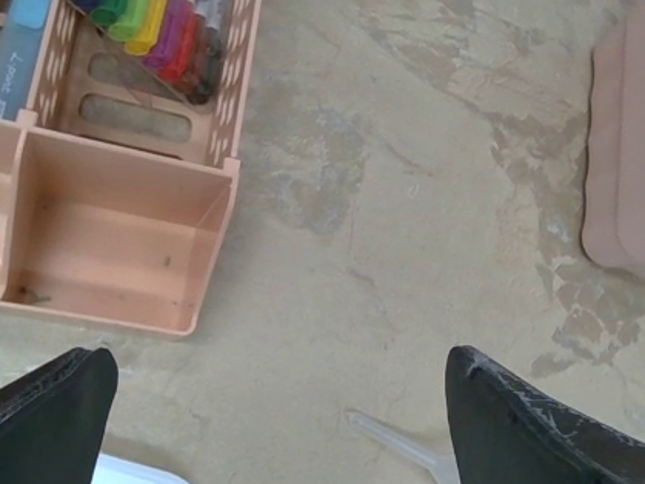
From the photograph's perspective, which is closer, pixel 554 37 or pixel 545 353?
pixel 545 353

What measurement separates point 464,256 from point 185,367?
0.587 ft

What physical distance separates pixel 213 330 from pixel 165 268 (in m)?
0.040

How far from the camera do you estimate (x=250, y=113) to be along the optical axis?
0.374 m

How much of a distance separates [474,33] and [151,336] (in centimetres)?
28.9

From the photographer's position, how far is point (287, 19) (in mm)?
396

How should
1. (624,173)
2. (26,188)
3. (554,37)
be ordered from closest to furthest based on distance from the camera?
(26,188), (624,173), (554,37)

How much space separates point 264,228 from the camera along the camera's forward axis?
36.3cm

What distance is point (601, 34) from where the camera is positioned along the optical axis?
19.01 inches

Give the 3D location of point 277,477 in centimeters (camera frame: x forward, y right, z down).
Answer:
(33.7, -2.3, 12.0)

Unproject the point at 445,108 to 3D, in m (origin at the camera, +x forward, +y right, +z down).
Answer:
(0.421, 0.078, -0.084)

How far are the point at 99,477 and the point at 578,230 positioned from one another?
1.065 feet

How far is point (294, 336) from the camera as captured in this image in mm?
356

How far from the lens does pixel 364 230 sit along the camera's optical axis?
15.10 inches

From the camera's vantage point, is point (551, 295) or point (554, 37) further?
point (554, 37)

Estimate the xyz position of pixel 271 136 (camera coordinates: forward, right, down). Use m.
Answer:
(0.376, -0.029, -0.060)

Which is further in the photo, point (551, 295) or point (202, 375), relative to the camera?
point (551, 295)

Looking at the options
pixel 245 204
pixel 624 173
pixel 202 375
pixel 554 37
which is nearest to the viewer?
pixel 202 375

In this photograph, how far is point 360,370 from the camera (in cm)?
36.5

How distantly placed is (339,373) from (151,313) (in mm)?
106

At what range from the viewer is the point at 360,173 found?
0.391 metres

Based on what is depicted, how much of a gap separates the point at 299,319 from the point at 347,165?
0.313 feet

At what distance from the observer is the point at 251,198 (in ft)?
1.196
